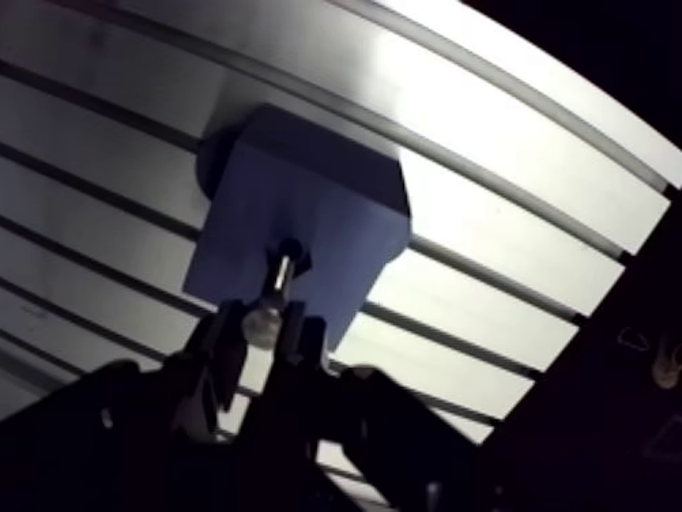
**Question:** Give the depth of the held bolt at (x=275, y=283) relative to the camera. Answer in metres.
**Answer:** approx. 0.19 m

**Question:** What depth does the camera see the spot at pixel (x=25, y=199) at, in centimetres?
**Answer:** approx. 28 cm

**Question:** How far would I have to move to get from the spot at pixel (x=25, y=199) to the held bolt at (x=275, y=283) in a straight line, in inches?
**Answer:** approx. 8 in

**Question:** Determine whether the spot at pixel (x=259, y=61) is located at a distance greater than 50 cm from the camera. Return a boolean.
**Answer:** false

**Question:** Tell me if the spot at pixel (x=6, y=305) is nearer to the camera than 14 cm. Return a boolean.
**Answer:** false

